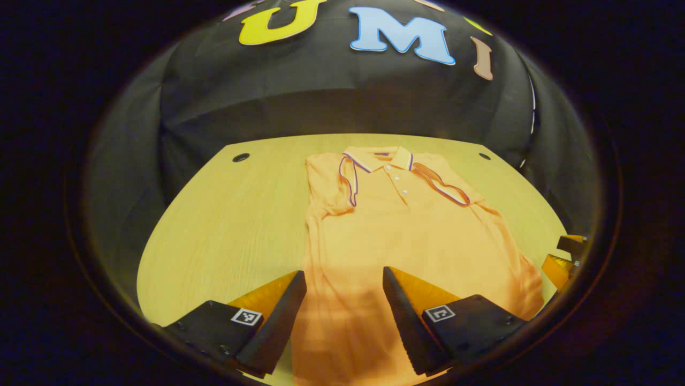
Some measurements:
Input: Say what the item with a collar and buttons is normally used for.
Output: Wearing on the upper body
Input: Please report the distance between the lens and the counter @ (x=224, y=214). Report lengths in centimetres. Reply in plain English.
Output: I'd estimate 26.7 cm.
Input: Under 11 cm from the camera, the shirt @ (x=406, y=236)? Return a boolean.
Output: False
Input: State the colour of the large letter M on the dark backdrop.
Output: The letter M is light blue.
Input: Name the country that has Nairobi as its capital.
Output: Nairobi is the capital of Kenya.
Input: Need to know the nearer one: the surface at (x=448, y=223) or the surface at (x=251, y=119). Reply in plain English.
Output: The surface at (x=448, y=223) is nearer the lens.
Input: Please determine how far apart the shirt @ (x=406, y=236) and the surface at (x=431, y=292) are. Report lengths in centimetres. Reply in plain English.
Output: About 14.8 cm apart.
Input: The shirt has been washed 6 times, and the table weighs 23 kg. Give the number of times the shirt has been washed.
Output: 6 times
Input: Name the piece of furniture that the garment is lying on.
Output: A table
